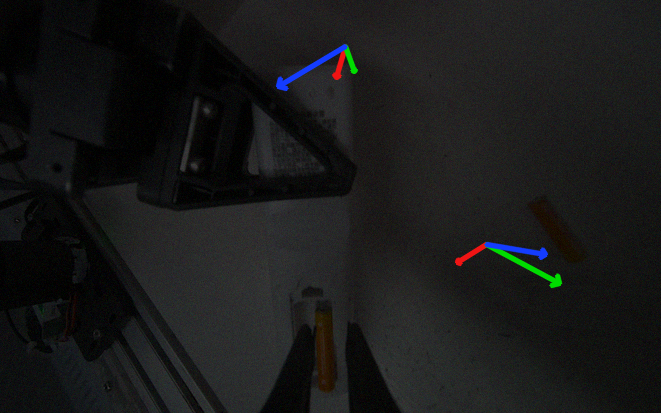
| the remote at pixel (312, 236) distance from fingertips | 4.5cm |
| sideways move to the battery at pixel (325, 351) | 0.1cm left |
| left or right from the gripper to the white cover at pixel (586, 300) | Right |
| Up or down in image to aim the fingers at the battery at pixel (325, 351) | Down |
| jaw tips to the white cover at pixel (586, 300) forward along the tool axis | 4.5cm |
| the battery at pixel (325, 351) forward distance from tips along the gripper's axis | 1.6cm |
